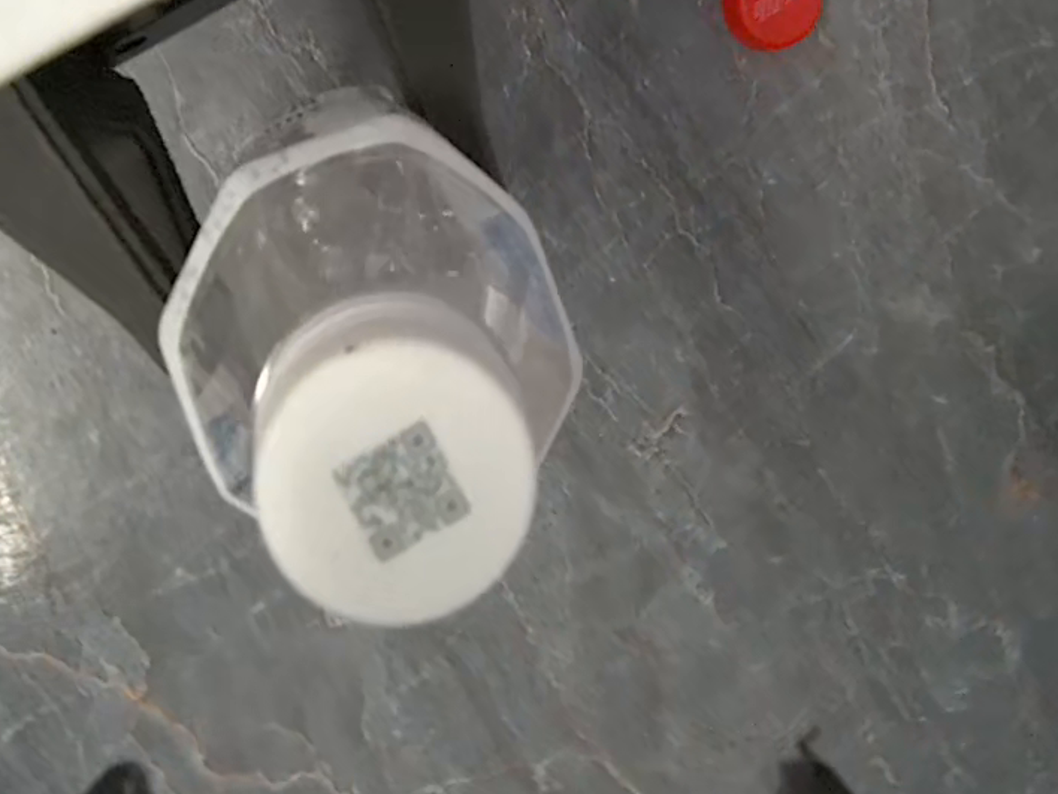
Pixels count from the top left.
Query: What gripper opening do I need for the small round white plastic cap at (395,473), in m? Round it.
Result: 0.03 m
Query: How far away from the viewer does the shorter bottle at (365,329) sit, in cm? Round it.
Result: 10 cm
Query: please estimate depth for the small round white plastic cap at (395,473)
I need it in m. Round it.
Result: 0.10 m
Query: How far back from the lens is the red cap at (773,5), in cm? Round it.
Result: 32 cm
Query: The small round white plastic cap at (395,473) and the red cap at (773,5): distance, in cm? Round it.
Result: 26 cm
